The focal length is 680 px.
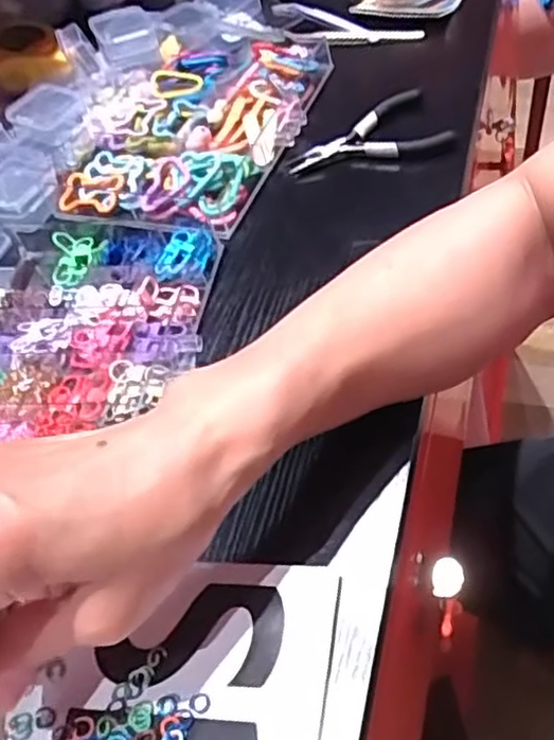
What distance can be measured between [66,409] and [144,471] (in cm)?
15.4

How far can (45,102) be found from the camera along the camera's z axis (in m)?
0.55

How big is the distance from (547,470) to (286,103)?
0.37 m

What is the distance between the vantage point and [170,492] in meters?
0.25

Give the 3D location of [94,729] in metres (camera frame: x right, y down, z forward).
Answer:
(-0.070, 0.144, 0.278)

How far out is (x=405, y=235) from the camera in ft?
1.12

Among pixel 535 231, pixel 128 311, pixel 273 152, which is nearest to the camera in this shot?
pixel 535 231

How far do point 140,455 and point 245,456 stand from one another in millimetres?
37

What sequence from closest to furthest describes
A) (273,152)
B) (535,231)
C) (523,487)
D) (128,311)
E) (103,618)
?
(103,618) < (535,231) < (128,311) < (273,152) < (523,487)

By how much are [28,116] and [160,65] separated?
0.12 metres

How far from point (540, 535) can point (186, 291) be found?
14.21 inches

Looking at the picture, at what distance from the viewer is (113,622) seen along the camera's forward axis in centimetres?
23.7

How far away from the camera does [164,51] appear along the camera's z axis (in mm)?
595

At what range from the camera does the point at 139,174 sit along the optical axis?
49.7cm

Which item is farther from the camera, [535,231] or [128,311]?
[128,311]

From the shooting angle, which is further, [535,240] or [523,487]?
[523,487]

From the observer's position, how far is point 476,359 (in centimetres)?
31.9

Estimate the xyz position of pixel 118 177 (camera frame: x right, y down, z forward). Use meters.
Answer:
(-0.102, -0.129, 0.500)

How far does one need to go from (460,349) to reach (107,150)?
13.07 inches

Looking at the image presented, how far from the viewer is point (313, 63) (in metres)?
0.54

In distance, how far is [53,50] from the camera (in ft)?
1.97

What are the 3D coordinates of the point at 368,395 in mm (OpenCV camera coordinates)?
(43, 13, 302)
